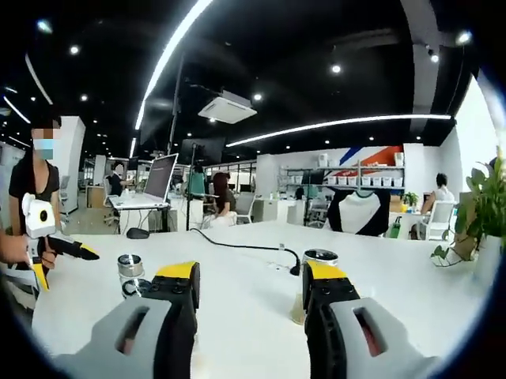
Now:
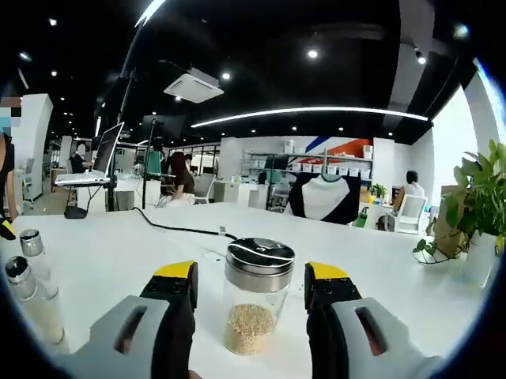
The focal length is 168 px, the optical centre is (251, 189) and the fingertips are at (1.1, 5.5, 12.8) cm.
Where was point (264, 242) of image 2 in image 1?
[323, 251]
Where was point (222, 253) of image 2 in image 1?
[282, 264]
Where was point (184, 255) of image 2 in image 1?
[252, 267]
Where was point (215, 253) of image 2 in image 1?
[275, 265]
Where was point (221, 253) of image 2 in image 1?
[282, 264]
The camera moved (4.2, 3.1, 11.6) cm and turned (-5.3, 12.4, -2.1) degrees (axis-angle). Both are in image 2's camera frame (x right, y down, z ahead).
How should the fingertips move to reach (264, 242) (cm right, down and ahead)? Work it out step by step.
Same point in image 1: (323, 251)
Lens distortion: too large to triangulate
Estimated depth: about 13.7 cm
Right of the camera: about 1.1 cm
Down from the camera: about 4.6 cm
Offset = (right, down, depth) - fingertips = (1.1, 4.6, 13.7) - (1.1, 5.5, 12.8) = (0.0, -0.9, 0.9) cm
If I closed now, would that point be between the fingertips? maybe
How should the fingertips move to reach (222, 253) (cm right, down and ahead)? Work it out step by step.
Same point in image 1: (282, 264)
Lens distortion: too large to triangulate
Estimated depth: about 35.4 cm
Right of the camera: about -6.4 cm
Down from the camera: about 14.6 cm
Offset = (right, down, depth) - fingertips = (-6.4, 14.6, 35.4) - (1.1, 5.5, 12.8) = (-7.5, 9.1, 22.6) cm
If I closed now, would that point be between the fingertips? no
